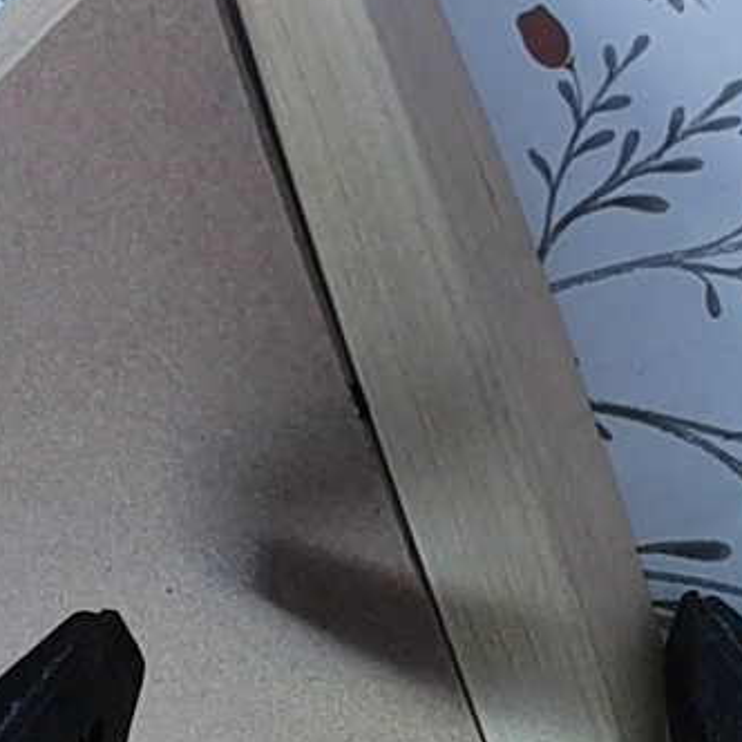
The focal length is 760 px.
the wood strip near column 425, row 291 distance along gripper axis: 2.2 centimeters
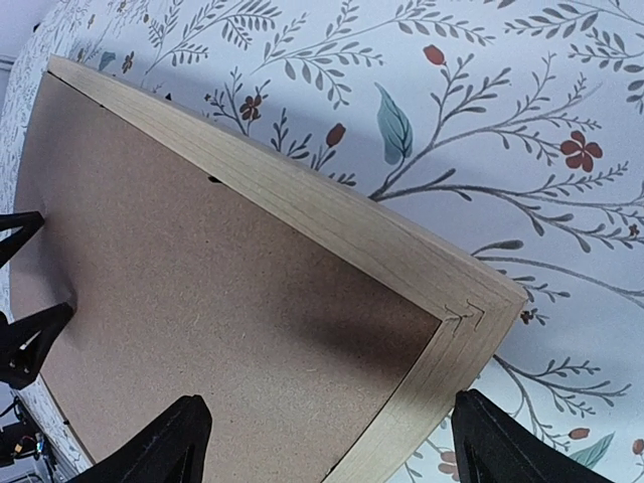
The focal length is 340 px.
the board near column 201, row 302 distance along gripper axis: 6.4 centimeters
